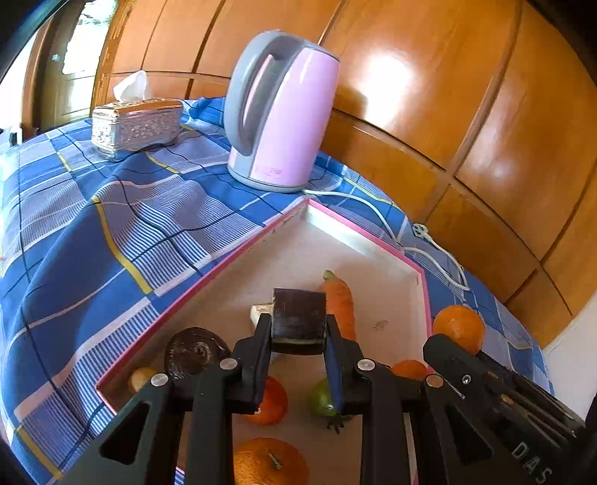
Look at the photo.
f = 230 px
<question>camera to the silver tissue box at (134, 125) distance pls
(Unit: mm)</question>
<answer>265 mm</answer>
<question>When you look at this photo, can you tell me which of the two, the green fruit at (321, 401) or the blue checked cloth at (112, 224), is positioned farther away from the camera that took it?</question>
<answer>the blue checked cloth</answer>
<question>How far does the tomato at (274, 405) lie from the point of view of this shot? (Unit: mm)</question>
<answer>103 mm</answer>
